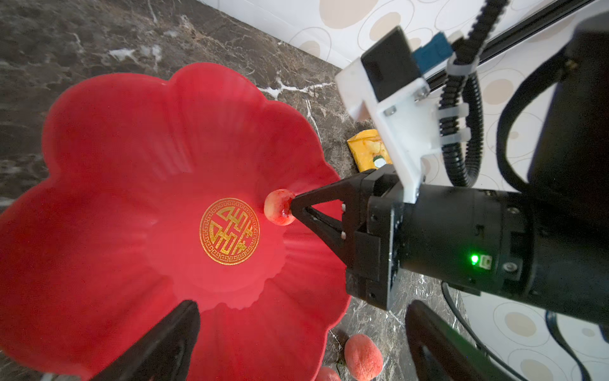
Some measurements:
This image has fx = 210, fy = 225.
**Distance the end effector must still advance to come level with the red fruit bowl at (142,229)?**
6.7 cm

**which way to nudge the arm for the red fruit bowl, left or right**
Left

